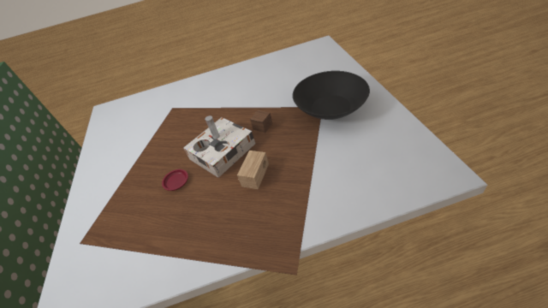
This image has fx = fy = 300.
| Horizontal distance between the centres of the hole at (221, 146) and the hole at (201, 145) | 5 centimetres |
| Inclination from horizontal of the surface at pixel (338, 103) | 0° |
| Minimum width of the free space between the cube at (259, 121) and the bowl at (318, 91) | 6 centimetres |
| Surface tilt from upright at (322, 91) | 48° |
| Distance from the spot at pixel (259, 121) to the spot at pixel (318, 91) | 19 centimetres |
